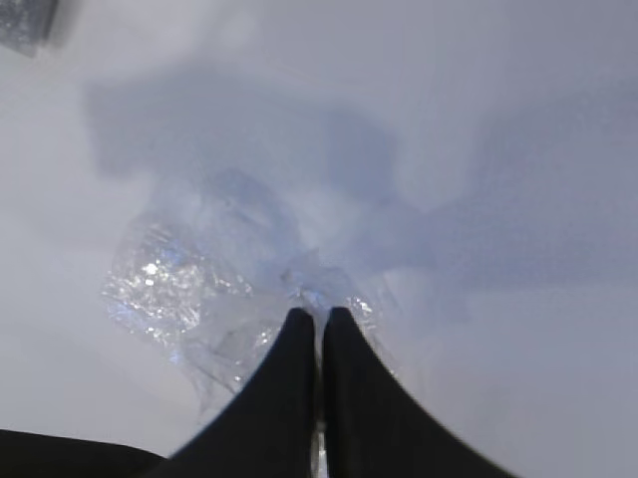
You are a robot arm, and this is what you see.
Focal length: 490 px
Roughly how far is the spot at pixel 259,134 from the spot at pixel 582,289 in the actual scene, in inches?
3.9
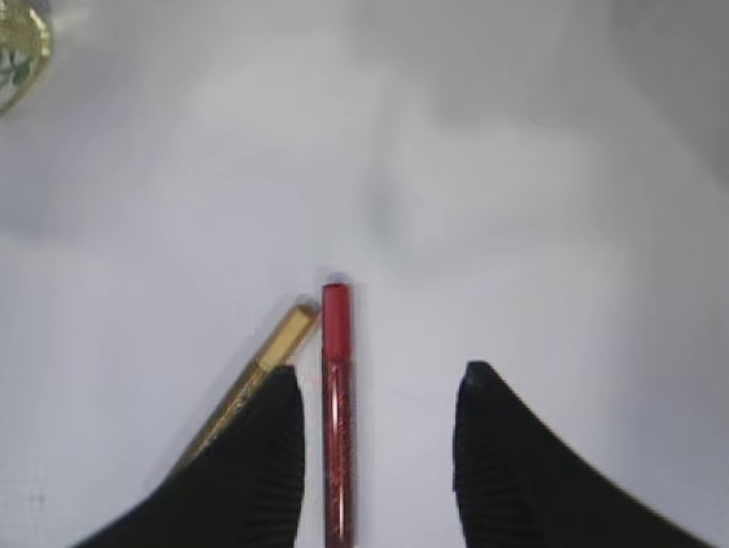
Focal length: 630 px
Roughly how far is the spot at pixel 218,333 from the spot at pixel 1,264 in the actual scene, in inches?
4.5
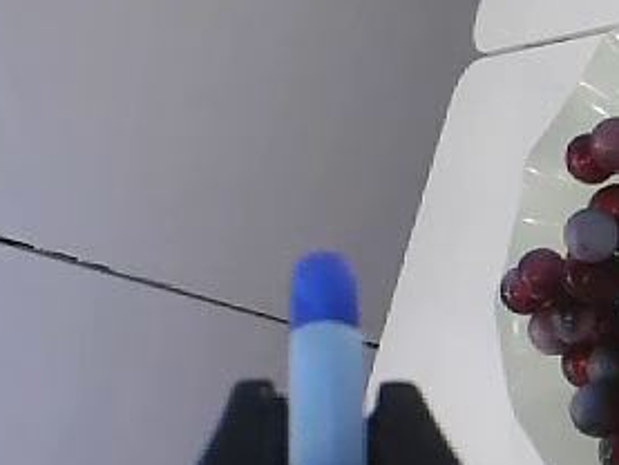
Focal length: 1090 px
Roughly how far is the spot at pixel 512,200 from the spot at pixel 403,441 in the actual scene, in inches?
22.3
